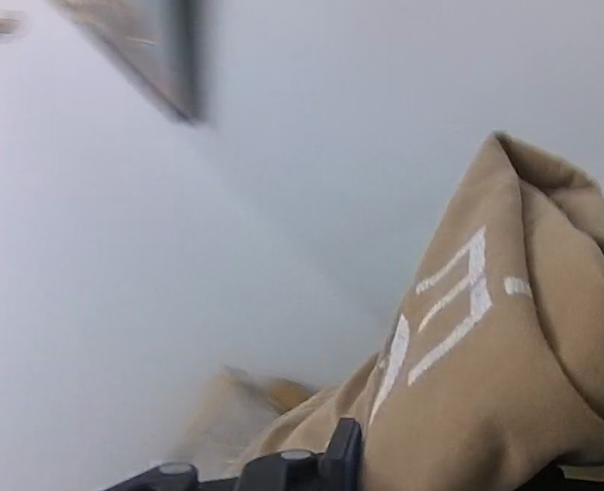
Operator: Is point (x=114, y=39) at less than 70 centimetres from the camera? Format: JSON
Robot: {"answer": false}
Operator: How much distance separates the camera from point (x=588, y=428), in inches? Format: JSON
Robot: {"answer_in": 2.9}
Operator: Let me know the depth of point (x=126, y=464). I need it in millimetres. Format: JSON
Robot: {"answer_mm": 1320}
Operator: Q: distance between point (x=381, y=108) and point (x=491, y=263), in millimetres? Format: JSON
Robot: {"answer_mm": 510}
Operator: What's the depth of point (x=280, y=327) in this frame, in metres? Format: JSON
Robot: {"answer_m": 1.407}
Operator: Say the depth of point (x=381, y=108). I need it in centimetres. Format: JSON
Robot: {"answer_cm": 58.0}
